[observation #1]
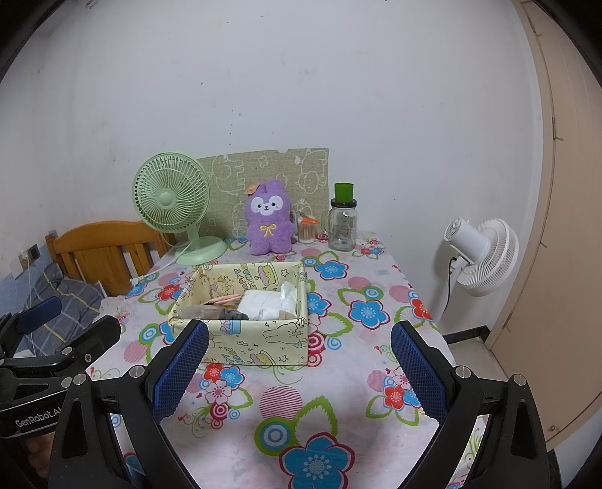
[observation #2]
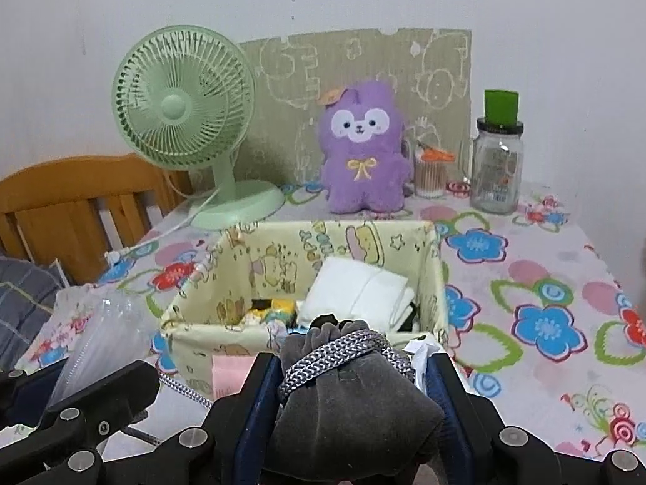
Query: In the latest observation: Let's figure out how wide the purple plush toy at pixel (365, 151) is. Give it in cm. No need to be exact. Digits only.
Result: 13
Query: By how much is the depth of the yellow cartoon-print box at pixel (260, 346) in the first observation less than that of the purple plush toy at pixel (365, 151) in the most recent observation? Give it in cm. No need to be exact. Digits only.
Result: 26
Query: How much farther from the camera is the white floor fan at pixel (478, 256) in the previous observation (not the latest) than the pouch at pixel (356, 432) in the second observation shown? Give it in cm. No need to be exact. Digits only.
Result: 50
